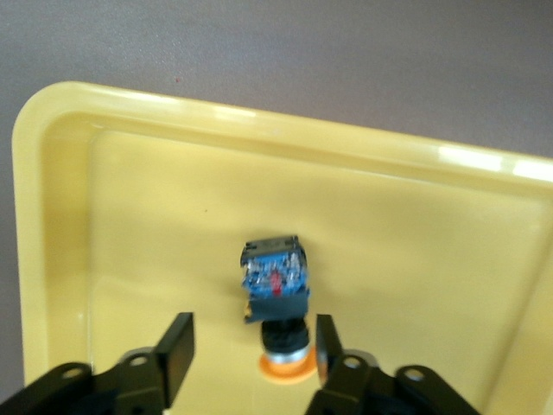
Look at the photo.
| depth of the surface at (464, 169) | 7 inches |
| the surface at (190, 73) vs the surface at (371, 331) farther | The surface at (371, 331) |
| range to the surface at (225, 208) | 8 inches |
